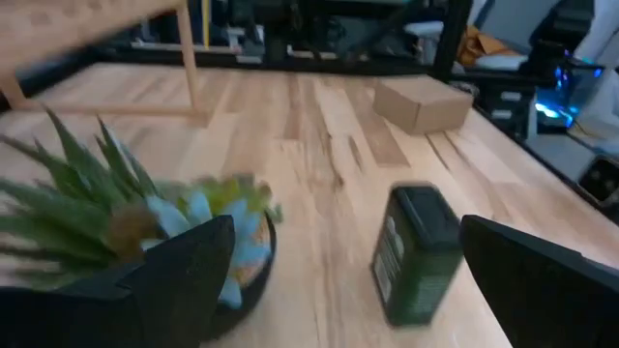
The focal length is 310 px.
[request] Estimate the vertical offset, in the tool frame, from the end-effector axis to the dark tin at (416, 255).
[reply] Down: 1.8 inches.
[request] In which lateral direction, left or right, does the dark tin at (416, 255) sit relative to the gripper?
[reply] Right.
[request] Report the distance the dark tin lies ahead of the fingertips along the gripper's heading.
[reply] 2.2 inches.
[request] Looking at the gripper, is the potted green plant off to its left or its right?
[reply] Left.
